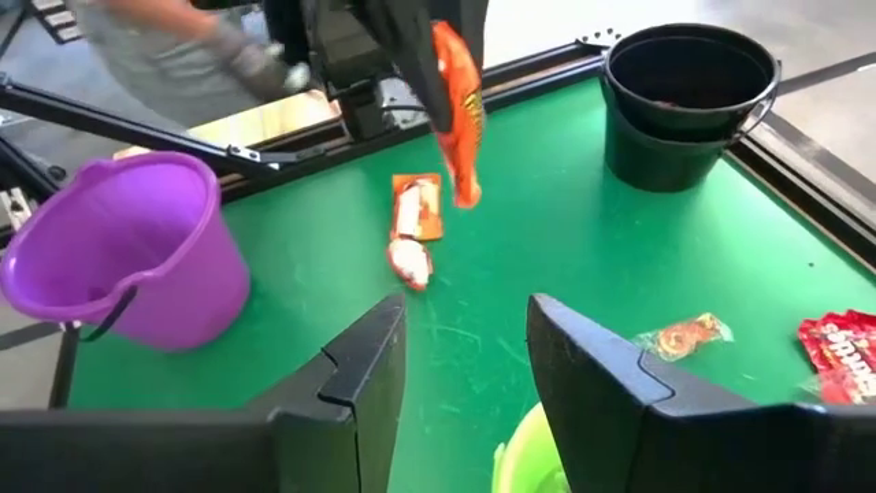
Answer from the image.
Q: Would the red candy @ (838, 337) need a longer hook than the orange candy packet @ (460, 141) to pull it in to the camera?
A: yes
Q: Someone says the orange candy packet @ (460, 141) is farther from the camera than the red candy @ (838, 337). Are they right?
A: no
Q: If a sideways scanning beam hits the red candy @ (838, 337) after the orange candy packet @ (460, 141), is it travelling toward the left or right?
A: right
Q: Split the photo with one vertical cut so the red candy @ (838, 337) and the orange candy packet @ (460, 141) land in different parts: is the orange candy packet @ (460, 141) in the left or right part?
A: left
